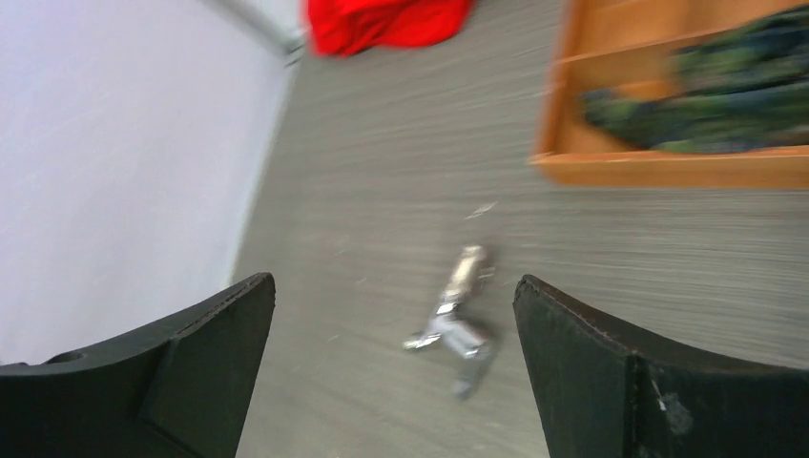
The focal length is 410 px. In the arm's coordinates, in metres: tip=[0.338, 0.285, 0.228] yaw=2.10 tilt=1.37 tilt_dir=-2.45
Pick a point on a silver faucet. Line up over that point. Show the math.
Silver faucet: pixel (467, 339)
Spot straight below the gripper: (579, 353)
Offset right in the picture: about -0.072 m
Offset up in the picture: about 0.015 m
Picture right, in the arm's axes = (cos(yaw), sin(yaw)) = (cos(2.10), sin(2.10)) = (-0.505, 0.863)
Picture up, in the arm's axes = (-sin(yaw), cos(yaw)) = (-0.863, -0.505)
Move = offset right * picture right + offset up * picture up = -0.072 * (-0.505, 0.863) + 0.015 * (-0.863, -0.505) = (0.023, -0.070) m
New position = tip + move = (0.338, 0.285) + (0.023, -0.070) = (0.361, 0.215) m
Length of the move = sqrt(0.023^2 + (-0.070)^2) = 0.074 m
Lined up before moving (within 0.02 m)? 0.074 >= 0.02, so no
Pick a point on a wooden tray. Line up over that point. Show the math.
Wooden tray: pixel (625, 33)
Spot straight below the gripper: (579, 353)
Offset right in the picture: about 0.090 m
Offset up in the picture: about 0.249 m
Picture right, in the arm's axes = (cos(yaw), sin(yaw)) = (cos(2.10), sin(2.10)) = (-0.505, 0.863)
Picture up, in the arm's axes = (-sin(yaw), cos(yaw)) = (-0.863, -0.505)
Move = offset right * picture right + offset up * picture up = 0.090 * (-0.505, 0.863) + 0.249 * (-0.863, -0.505) = (-0.260, -0.048) m
New position = tip + move = (0.338, 0.285) + (-0.260, -0.048) = (0.078, 0.237) m
Length of the move = sqrt((-0.260)^2 + (-0.048)^2) = 0.264 m
Lined up before moving (within 0.02 m)? 0.264 >= 0.02, so no
